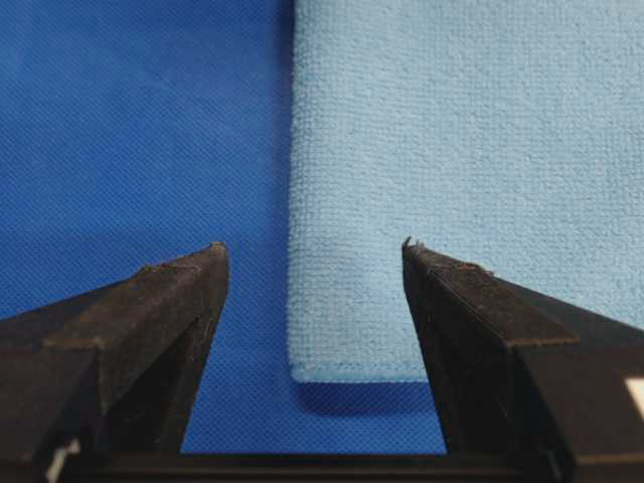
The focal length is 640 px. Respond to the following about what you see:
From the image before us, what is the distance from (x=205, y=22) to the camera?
0.20 meters

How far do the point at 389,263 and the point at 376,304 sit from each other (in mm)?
13

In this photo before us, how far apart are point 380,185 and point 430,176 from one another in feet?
0.05

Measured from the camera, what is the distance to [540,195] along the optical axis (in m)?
0.19

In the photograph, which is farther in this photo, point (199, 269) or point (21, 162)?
point (21, 162)

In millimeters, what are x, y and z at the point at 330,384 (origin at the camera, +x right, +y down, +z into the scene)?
(6, 42, 184)

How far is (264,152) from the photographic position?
19.5 centimetres

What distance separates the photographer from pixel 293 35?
7.91 inches

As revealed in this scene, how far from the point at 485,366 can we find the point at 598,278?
0.316 feet

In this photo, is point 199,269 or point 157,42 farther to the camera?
point 157,42

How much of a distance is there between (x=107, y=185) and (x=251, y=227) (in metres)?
0.05

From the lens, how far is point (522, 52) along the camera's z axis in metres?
0.19

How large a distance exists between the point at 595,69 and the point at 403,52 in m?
0.06

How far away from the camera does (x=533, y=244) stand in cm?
18.6

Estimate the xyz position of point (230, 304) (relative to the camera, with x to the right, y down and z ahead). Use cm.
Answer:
(-2.3, 2.0, 18.8)

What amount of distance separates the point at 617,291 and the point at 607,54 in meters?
0.07

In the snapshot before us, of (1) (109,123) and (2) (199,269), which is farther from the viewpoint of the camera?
(1) (109,123)

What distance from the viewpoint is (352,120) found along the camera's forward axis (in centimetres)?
18.8

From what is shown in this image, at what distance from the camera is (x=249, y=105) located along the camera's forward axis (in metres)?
0.20

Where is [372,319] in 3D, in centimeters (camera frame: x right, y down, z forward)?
(1.7, 2.3, 17.9)

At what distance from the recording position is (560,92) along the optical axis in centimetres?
19.2

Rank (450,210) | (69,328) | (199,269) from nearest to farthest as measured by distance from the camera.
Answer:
(69,328) < (199,269) < (450,210)

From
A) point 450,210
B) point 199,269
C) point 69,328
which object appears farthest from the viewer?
point 450,210
